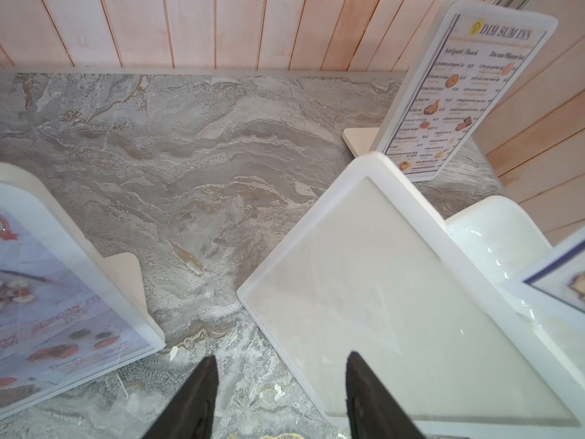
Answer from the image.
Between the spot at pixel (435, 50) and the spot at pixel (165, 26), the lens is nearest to the spot at pixel (435, 50).
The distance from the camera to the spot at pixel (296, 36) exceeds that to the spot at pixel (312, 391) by 0.173 meters.
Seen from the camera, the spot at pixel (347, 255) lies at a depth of 0.157 meters.
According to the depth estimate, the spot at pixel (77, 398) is 0.211 meters from the camera.
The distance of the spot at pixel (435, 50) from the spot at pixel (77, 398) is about 0.460 meters.
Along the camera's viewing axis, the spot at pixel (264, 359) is 0.268 meters out.
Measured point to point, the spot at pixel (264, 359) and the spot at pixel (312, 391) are 0.058 meters apart.
